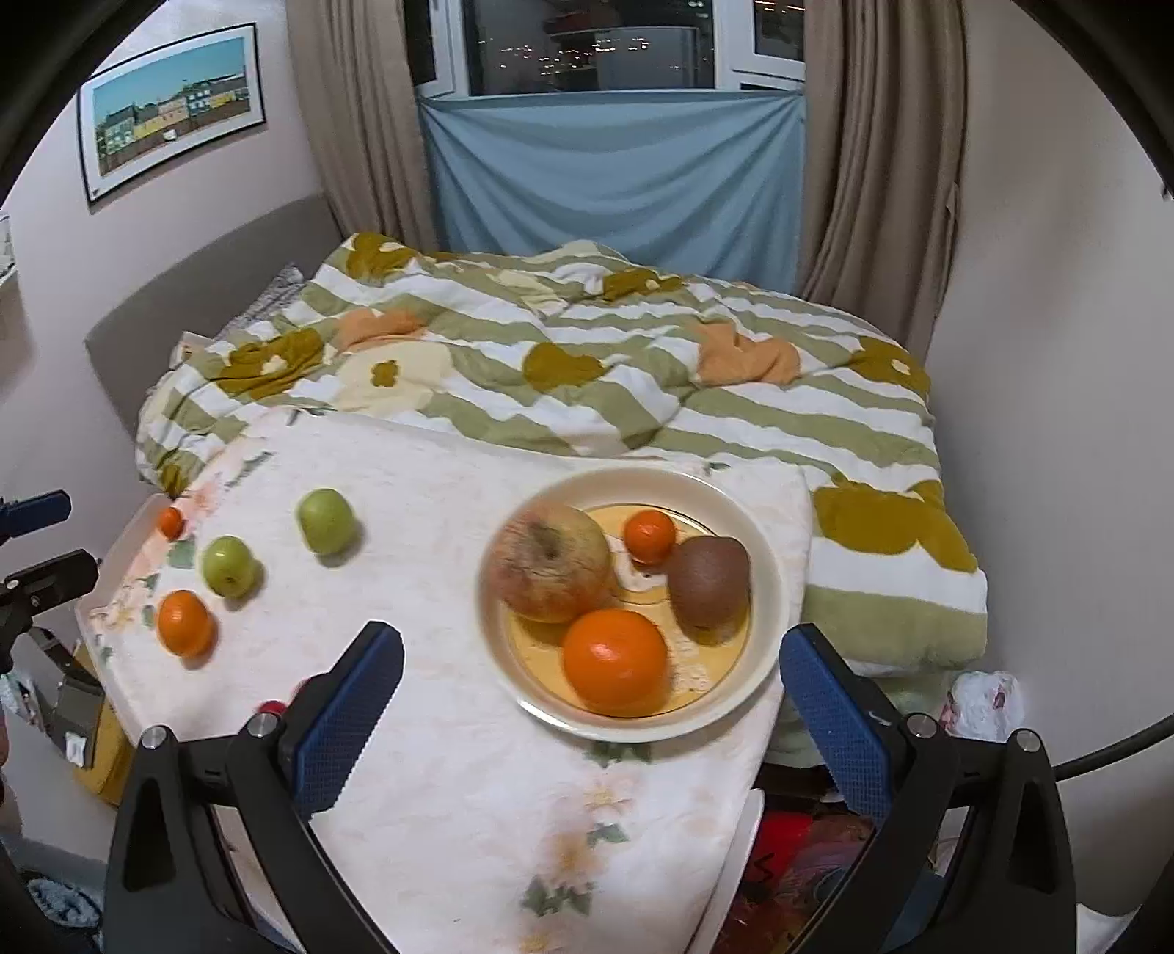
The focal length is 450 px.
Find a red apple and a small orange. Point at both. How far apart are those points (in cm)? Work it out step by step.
Red apple: at (551, 561), depth: about 24.6 cm
Small orange: at (649, 536), depth: about 29.1 cm
Difference in the image plane: about 6.0 cm
Depth difference = 29.1 - 24.6 = 4.5 cm
Total distance = sqrt(difference in the image plane^2 + depth difference^2) = sqrt(6.0^2 + 4.5^2) = 7.5 cm
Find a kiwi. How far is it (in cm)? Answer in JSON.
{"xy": [708, 580], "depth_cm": 25.4}
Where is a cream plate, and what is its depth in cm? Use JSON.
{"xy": [766, 580], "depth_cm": 27.0}
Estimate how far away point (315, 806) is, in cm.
5.6
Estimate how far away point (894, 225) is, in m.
0.85
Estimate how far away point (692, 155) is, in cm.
105.6
